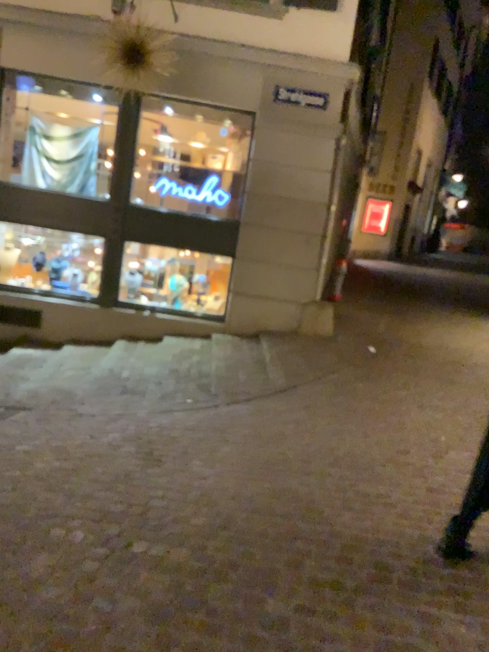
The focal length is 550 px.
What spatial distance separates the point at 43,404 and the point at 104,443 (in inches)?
48.5

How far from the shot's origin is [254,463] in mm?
3545

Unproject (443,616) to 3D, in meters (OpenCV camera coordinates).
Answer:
(0.76, 1.13, 2.09)

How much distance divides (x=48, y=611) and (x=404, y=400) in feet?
12.2

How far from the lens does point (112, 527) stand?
2.64 m

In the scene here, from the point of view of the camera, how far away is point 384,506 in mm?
2973

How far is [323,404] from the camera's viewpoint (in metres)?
4.88

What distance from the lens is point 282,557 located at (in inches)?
95.7

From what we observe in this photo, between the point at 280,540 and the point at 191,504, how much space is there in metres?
0.57

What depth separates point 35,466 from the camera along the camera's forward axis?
3377 mm

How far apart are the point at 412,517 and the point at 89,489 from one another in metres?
1.76

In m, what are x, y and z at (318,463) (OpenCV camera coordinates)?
(0.49, 0.94, 3.57)

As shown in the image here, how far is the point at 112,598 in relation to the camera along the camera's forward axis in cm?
211

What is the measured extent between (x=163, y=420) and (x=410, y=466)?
195cm

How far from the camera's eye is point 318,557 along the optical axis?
2445mm

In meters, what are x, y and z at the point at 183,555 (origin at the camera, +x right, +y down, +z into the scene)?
(-0.27, 1.04, 2.42)

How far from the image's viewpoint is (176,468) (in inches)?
135
